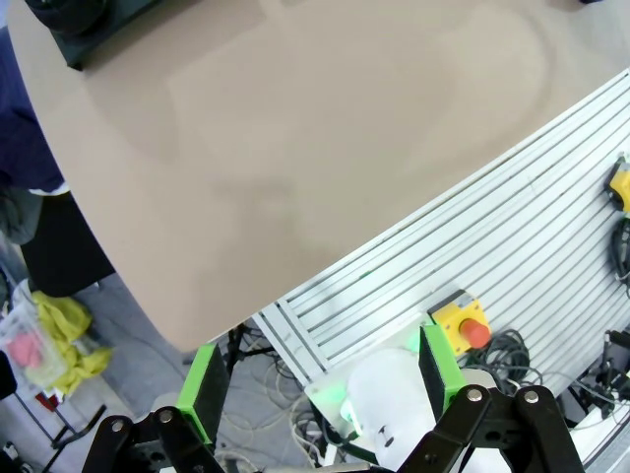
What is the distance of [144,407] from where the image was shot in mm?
1369

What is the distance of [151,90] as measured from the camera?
348 millimetres

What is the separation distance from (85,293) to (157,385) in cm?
50.4

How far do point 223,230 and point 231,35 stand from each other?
0.727ft

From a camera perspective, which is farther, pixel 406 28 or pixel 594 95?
pixel 594 95

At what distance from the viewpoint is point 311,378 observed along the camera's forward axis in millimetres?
574

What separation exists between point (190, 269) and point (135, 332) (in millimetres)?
1160

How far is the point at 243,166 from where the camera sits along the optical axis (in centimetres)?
37.5

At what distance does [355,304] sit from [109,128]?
0.434 metres

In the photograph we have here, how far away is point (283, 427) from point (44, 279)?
3.700 ft

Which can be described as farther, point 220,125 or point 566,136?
point 566,136

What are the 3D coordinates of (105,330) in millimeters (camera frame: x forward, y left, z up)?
(1299, 898, -370)

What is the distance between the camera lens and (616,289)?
63.0 centimetres

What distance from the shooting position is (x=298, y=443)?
141.7 centimetres

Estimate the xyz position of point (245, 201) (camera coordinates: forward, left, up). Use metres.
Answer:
(0.382, 0.079, 0.045)

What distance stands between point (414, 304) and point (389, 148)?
289 mm

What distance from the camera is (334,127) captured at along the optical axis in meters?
0.379

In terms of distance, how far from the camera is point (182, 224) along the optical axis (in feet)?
1.240

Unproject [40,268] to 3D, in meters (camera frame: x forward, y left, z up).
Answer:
(0.831, 0.820, -0.075)

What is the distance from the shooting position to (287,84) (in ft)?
1.199

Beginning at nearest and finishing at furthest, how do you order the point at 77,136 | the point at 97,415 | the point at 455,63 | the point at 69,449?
the point at 77,136 < the point at 455,63 < the point at 97,415 < the point at 69,449

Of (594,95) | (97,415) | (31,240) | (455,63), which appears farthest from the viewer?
(97,415)

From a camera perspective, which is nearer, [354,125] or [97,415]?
[354,125]
